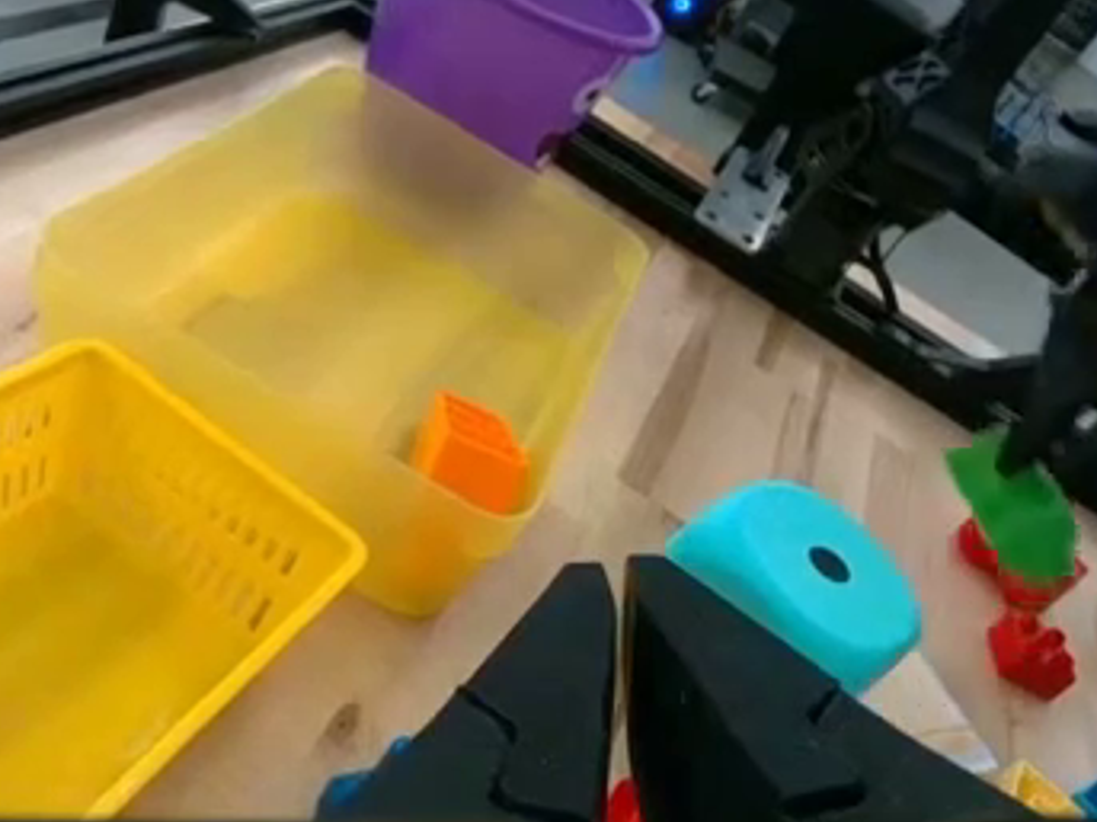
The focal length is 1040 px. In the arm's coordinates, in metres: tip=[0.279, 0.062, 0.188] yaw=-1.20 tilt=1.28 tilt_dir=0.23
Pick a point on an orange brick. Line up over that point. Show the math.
Orange brick: at (471, 449)
Spot straight below the gripper: below the picture
Error right in the picture ≈ 0.037 m
Error up in the picture ≈ 0.199 m
Picture right, in the arm's axes = (cos(yaw), sin(yaw)) = (cos(-1.20), sin(-1.20)) = (0.362, -0.932)
Picture up, in the arm's axes = (-sin(yaw), cos(yaw)) = (0.932, 0.362)
Move = error right · picture right + error up · picture up = 0.037 · (0.362, -0.932) + 0.199 · (0.932, 0.362) = (0.199, 0.038) m
Goal = tip + move = (0.279, 0.062) + (0.199, 0.038) = (0.478, 0.100) m
Distance to move = √(0.199² + 0.038²) = 0.203 m
Already lined up (within 0.02 m)? 0.203 ≥ 0.02, so no
